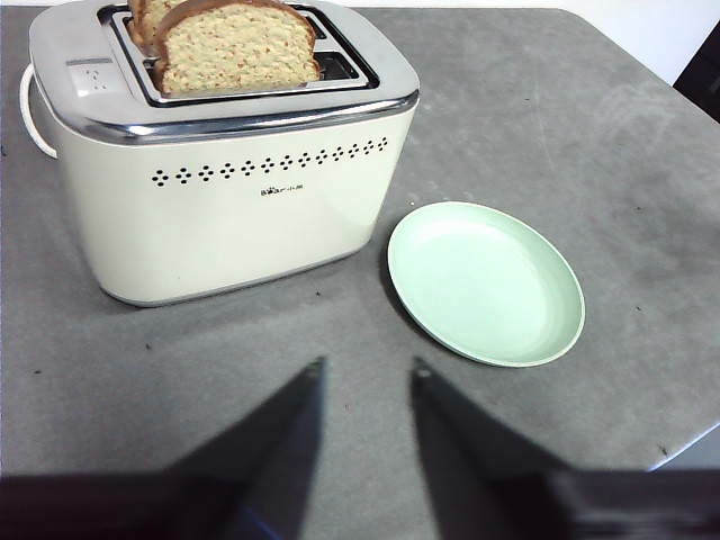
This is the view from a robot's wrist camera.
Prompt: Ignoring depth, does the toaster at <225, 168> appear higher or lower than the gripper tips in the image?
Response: Higher

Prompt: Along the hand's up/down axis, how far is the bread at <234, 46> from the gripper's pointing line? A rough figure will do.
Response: 9 cm up

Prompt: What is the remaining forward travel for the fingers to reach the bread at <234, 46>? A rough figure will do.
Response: 23 cm

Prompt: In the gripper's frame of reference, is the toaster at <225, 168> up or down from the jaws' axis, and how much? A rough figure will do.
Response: 2 cm up

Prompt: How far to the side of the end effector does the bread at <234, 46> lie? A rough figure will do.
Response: 8 cm left

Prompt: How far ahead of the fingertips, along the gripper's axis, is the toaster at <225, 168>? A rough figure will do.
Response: 21 cm

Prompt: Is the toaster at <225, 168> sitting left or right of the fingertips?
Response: Left

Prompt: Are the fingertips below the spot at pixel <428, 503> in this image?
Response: No

